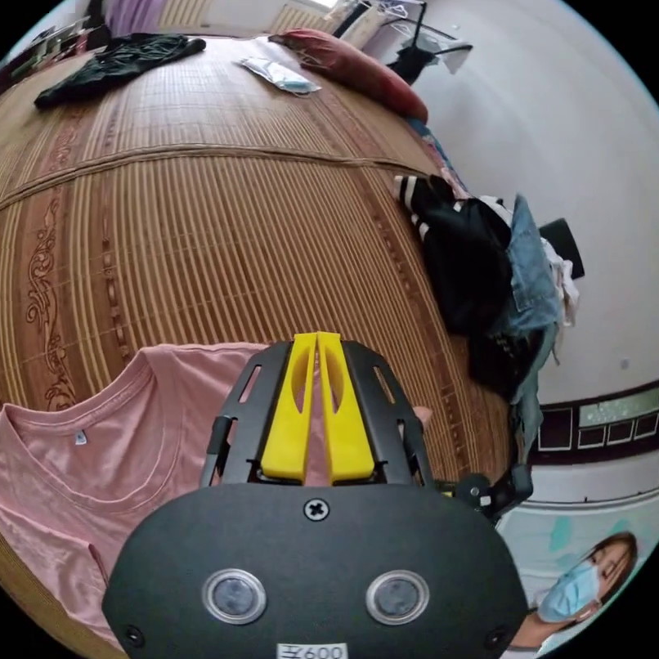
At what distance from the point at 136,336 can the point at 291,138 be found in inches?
20.29

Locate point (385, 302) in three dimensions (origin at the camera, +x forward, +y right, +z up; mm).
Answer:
(454, 113, 56)

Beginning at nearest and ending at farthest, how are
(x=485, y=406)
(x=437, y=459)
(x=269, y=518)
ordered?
(x=269, y=518), (x=437, y=459), (x=485, y=406)

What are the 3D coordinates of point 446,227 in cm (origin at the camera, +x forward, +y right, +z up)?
(47.4, 27.4, 23.7)

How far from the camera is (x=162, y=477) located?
0.20m

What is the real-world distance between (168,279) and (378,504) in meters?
0.32

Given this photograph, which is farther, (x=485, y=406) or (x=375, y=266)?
(x=485, y=406)

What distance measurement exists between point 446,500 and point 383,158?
2.479 ft

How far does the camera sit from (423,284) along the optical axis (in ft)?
1.64

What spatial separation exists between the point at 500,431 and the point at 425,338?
502 mm

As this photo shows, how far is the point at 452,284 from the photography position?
1.605ft

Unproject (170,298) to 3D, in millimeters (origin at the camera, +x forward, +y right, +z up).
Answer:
(252, -204, 42)

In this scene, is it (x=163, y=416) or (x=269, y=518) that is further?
(x=163, y=416)

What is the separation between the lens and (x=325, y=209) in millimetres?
423

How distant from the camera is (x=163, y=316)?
0.24 meters

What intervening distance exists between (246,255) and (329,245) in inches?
6.17

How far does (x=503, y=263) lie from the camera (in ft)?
1.49

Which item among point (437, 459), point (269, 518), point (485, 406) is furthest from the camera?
point (485, 406)

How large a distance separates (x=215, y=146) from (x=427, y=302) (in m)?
0.54

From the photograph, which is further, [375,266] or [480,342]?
[480,342]

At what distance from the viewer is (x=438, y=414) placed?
474 mm

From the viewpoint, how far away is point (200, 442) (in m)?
0.23

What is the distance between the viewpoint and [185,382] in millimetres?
229
